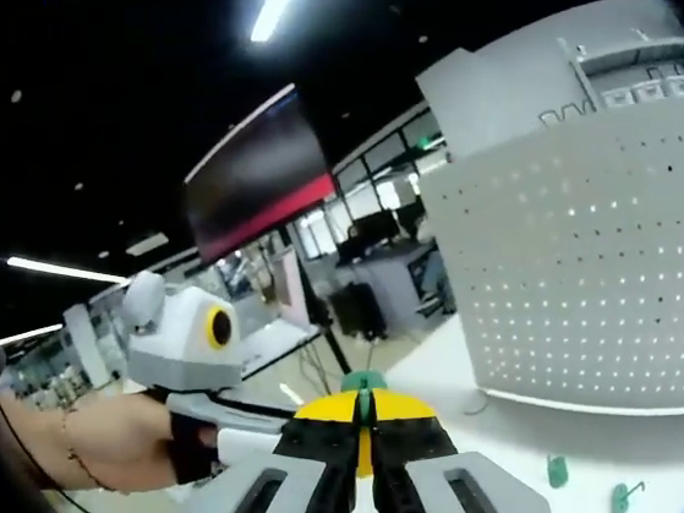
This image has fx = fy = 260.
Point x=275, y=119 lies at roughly 606 mm from the camera.
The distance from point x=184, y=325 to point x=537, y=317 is 353 mm.
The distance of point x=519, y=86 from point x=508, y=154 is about 2669 mm.
